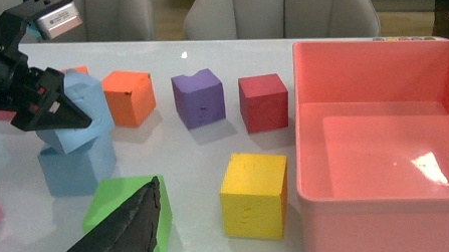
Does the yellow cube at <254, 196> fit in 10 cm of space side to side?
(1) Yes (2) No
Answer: (1) Yes
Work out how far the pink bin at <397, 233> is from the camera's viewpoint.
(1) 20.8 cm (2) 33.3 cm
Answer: (2) 33.3 cm
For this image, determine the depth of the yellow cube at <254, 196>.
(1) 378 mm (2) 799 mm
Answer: (1) 378 mm
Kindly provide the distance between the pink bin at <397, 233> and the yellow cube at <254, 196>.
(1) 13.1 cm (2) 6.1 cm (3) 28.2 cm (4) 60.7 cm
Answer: (1) 13.1 cm
